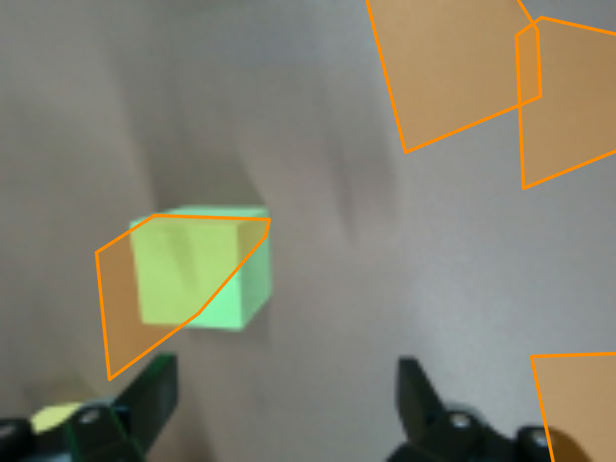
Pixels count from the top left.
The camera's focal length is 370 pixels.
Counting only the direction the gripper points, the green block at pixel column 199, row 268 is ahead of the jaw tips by 3.7 centimetres.
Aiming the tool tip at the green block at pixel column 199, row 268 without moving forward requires 4.9 centimetres to the left and 4.2 centimetres up.
